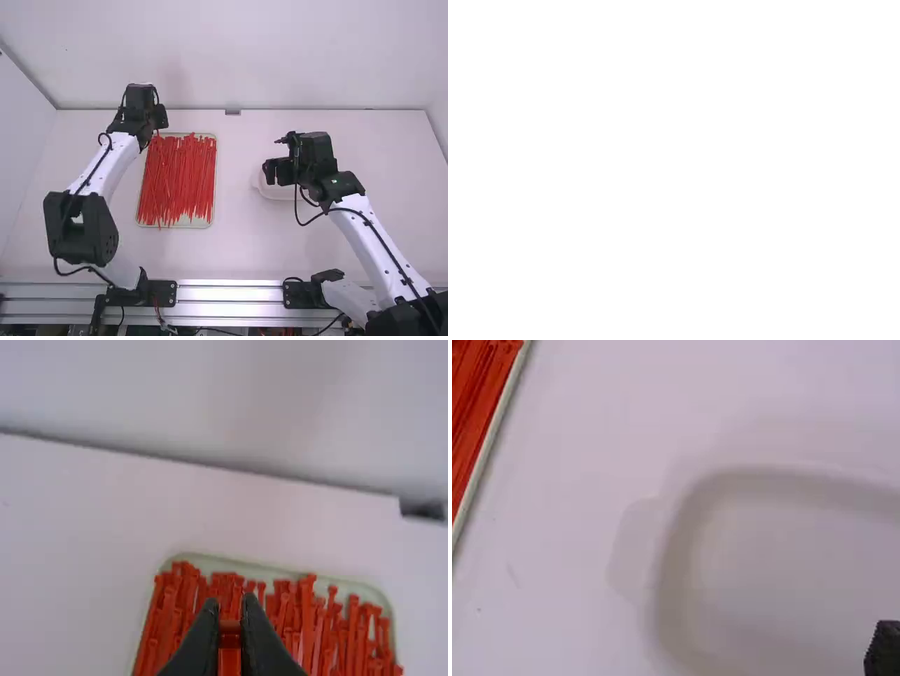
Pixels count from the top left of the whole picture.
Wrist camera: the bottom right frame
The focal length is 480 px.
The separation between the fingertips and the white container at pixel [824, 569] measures 23 cm.
